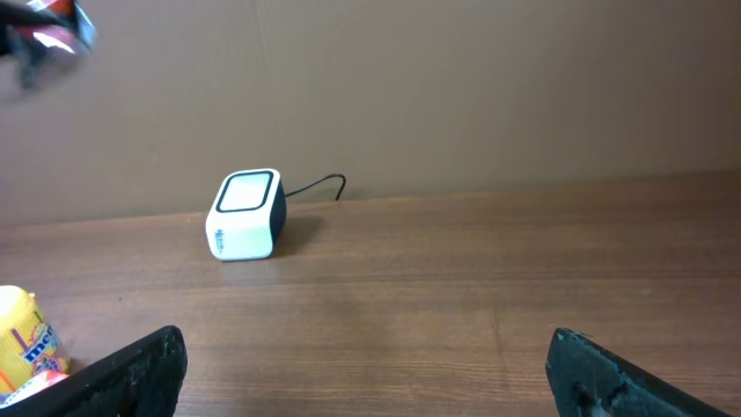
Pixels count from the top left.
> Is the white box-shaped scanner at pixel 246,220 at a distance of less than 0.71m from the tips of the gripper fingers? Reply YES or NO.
YES
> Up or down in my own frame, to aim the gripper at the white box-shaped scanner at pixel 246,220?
down
